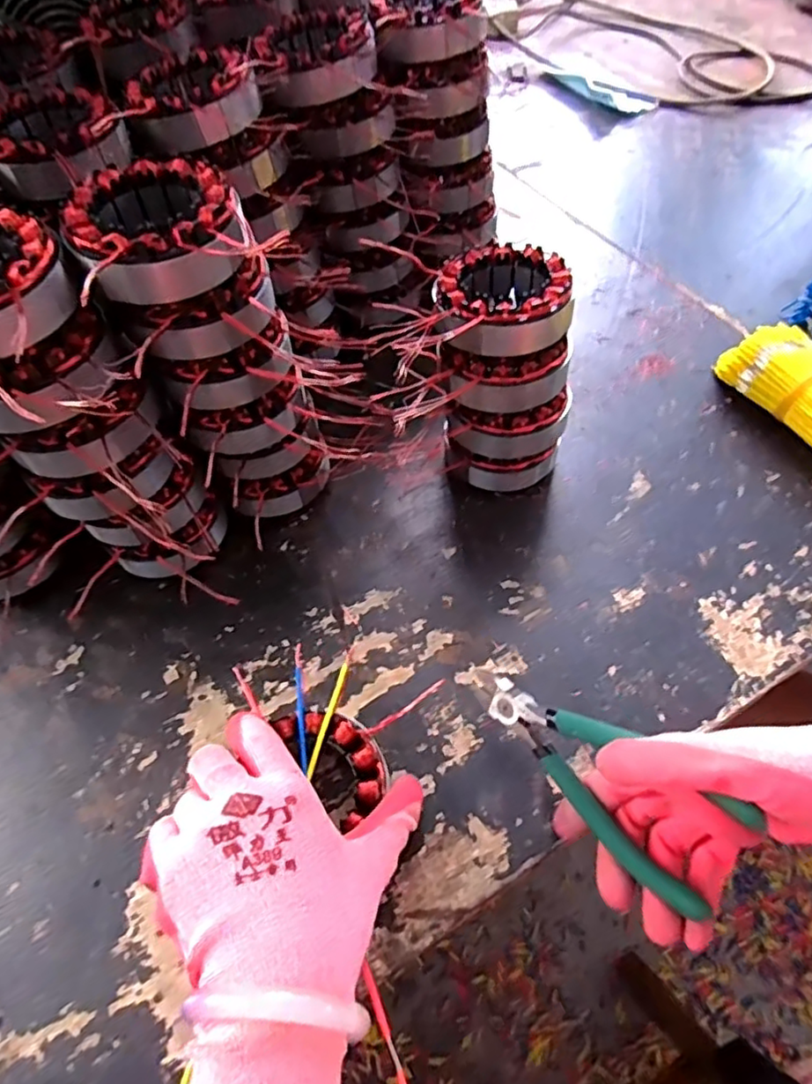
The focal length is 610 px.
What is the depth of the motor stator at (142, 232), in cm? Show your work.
Edge pixels: (61, 234), (247, 234)
Real size ≈ 9.5 cm
Apparent size = 247 - 61 = 186 px
Depth = focal length * real size / apparent size = 610 * 9.5 / 186 = 31.2 cm
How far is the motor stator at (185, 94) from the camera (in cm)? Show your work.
Edge pixels: (129, 125), (256, 78)
Real size ≈ 9.0 cm
Apparent size = sqrt((256 - 129)^2 + (125 - 78)^2) = 135 px
Depth = focal length * real size / apparent size = 610 * 9.0 / 135 = 40.7 cm
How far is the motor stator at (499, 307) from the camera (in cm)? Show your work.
Edge pixels: (432, 297), (573, 297)
Real size ≈ 9.1 cm
Apparent size = 573 - 432 = 141 px
Depth = focal length * real size / apparent size = 610 * 9.1 / 141 = 39.4 cm
